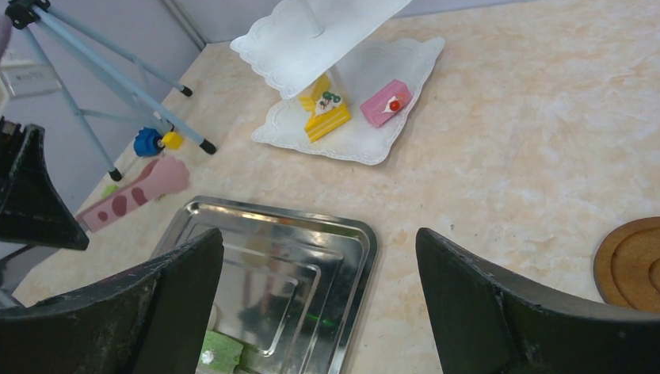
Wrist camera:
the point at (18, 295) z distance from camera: 0.620 m.
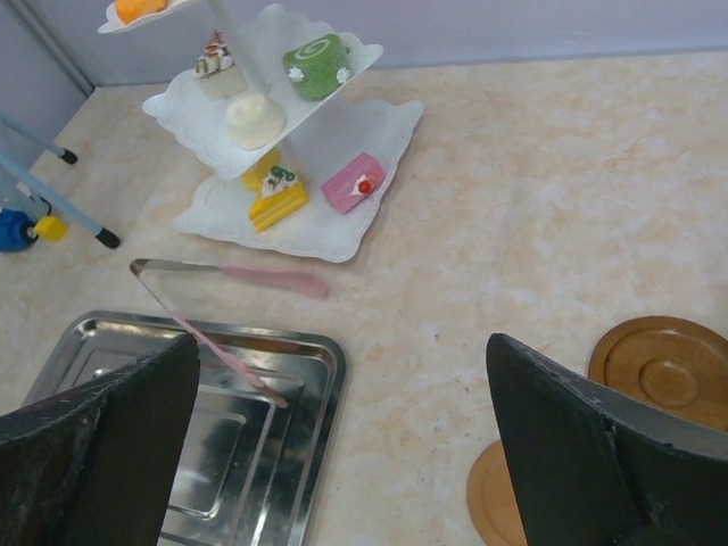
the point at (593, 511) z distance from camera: 0.085 m.
